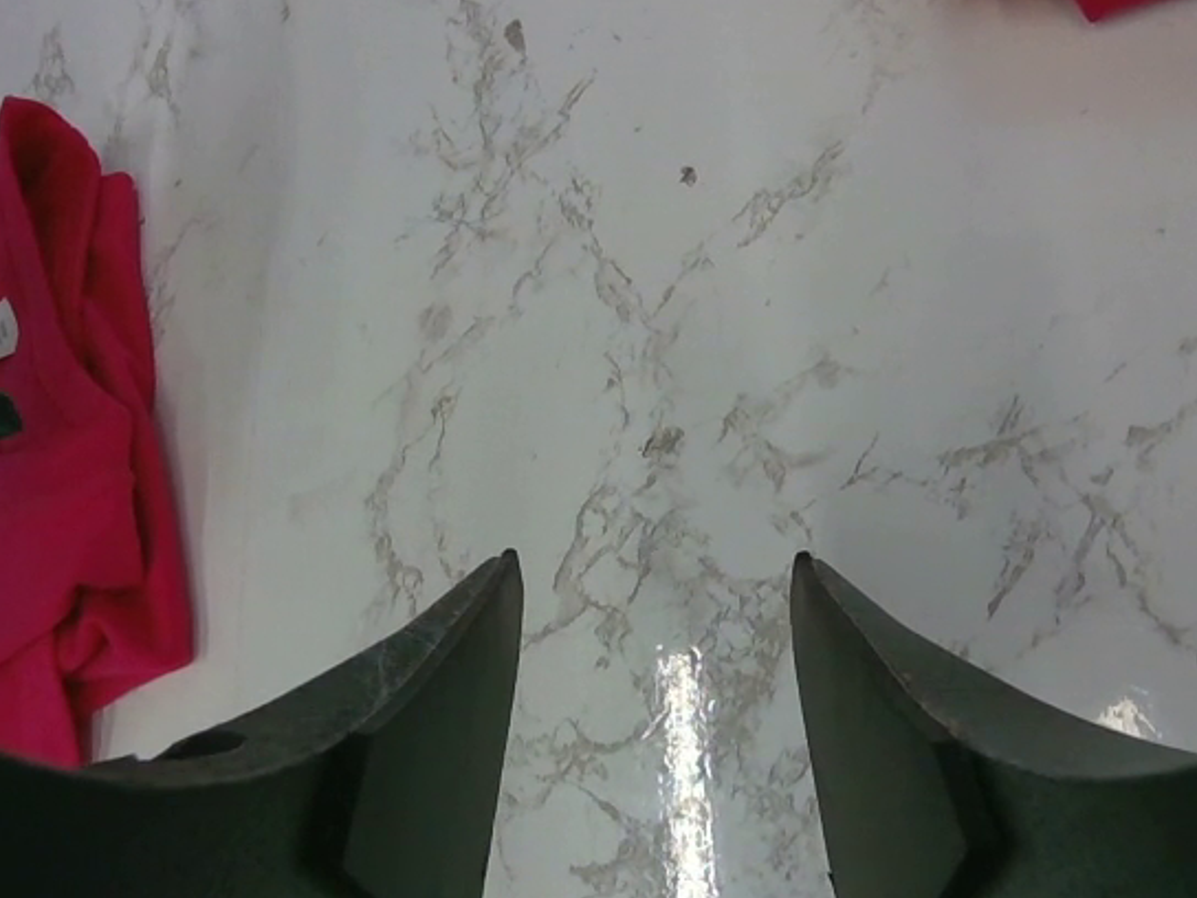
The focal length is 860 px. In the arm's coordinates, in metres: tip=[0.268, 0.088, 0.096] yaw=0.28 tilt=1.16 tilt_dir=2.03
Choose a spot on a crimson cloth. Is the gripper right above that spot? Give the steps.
Crimson cloth: pixel (75, 557)
Where the gripper would land: (782, 615)
Error right in the picture ~ -0.235 m
Error up in the picture ~ 0.026 m
Picture right, in the arm's axes = (cos(yaw), sin(yaw)) = (cos(0.28), sin(0.28)) = (0.961, 0.276)
Picture up, in the arm's axes = (-sin(yaw), cos(yaw)) = (-0.276, 0.961)
Move = error right * picture right + error up * picture up = -0.235 * (0.961, 0.276) + 0.026 * (-0.276, 0.961) = (-0.233, -0.040) m
Goal = tip + move = (0.268, 0.088) + (-0.233, -0.040) = (0.035, 0.048) m
Distance to move = sqrt((-0.233)**2 + (-0.040)**2) = 0.236 m
Lined up (within 0.02 m)? 0.236 >= 0.02, so no
